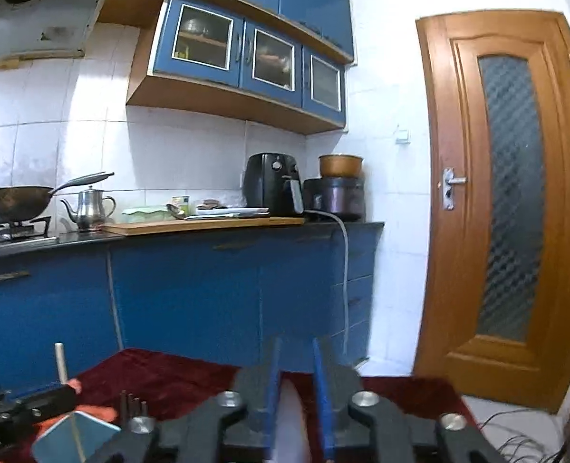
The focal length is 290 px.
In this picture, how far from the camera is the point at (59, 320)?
50.5 centimetres.
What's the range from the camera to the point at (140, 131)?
108.6 centimetres.
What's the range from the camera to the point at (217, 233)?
81.6 centimetres.
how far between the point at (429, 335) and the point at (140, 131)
157.5 centimetres.
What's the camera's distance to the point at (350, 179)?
136.5 centimetres.
